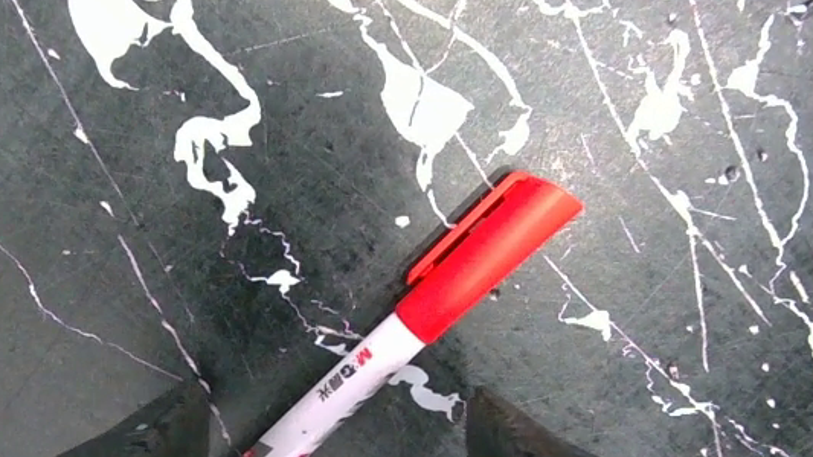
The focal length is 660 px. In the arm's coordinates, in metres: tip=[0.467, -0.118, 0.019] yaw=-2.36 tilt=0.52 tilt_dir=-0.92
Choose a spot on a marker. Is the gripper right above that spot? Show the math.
Marker: pixel (391, 351)
Spot straight below the gripper: (334, 393)
Error right in the image ≈ 0.011 m
Error up in the image ≈ 0.013 m
Image right, in the arm's axes = (cos(yaw), sin(yaw)) = (cos(-2.36), sin(-2.36)) = (-0.710, -0.704)
Image up, in the arm's axes = (-sin(yaw), cos(yaw)) = (0.704, -0.710)
Move = error right × image right + error up × image up = 0.011 × (-0.710, -0.704) + 0.013 × (0.704, -0.710) = (0.001, -0.017) m
Target = tip + move = (0.467, -0.118) + (0.001, -0.017) = (0.468, -0.135) m
Distance to move = √(0.001² + (-0.017)²) = 0.017 m
Lined up (within 0.02 m)? 0.017 < 0.02, so yes
